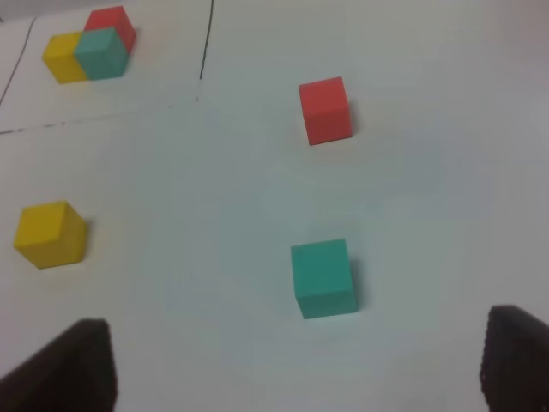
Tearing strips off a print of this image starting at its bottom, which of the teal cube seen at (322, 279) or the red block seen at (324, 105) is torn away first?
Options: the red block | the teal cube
the teal cube
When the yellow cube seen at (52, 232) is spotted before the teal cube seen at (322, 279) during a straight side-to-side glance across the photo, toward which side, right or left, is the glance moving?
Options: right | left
right
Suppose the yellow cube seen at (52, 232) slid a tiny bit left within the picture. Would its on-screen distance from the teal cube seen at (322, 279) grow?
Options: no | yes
yes
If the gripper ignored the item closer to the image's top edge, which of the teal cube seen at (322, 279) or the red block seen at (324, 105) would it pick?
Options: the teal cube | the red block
the teal cube
